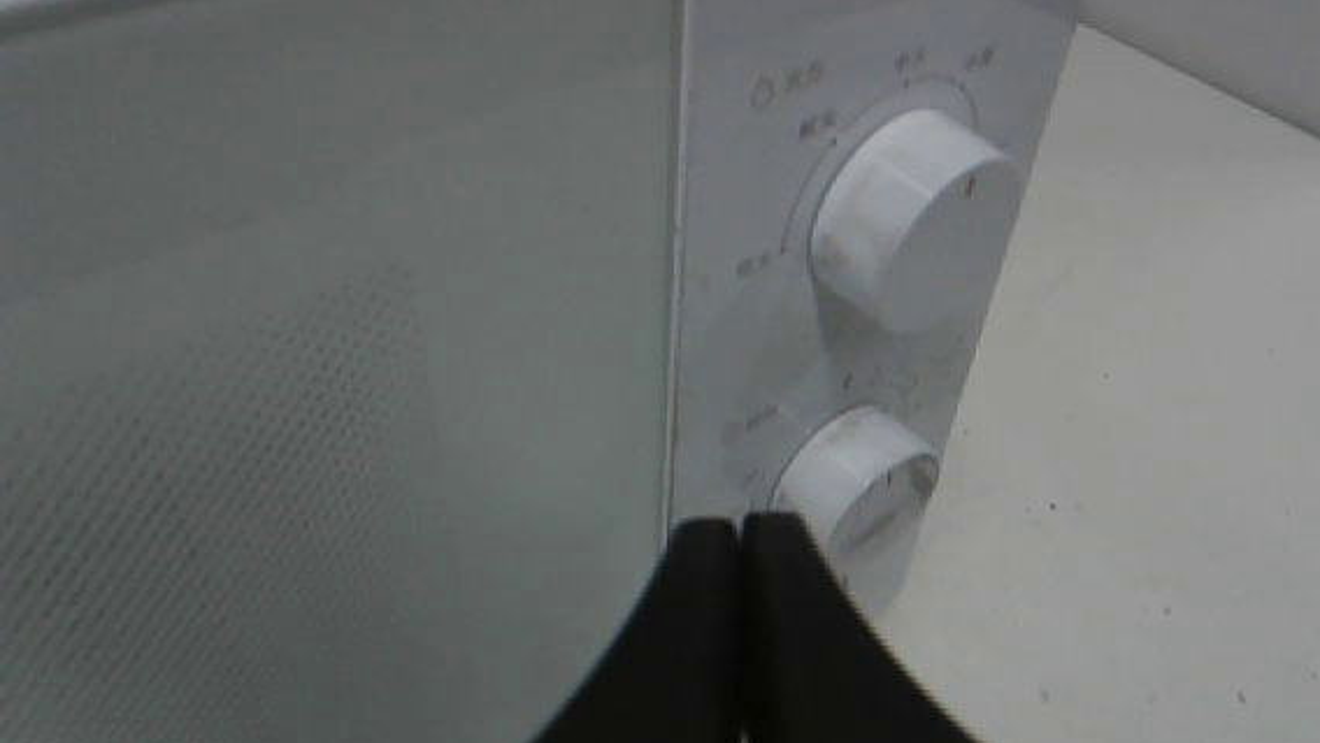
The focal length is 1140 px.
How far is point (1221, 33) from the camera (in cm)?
62.9
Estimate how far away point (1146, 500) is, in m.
0.408
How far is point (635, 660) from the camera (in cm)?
8.9
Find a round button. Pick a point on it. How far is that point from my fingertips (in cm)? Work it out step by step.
Where the fingertips would meet: at (738, 672), depth ≈ 12.1 cm
Round button: at (916, 214), depth ≈ 18.6 cm
Ahead = object depth - fingertip depth = 18.6 - 12.1 = 6.5 cm
Right of the fingertips ≈ 2.9 cm
Down from the fingertips ≈ -5.7 cm
Distance = √(ahead² + right² + down²) = √(6.5² + 2.9² + (-5.7)²) = 9.1 cm
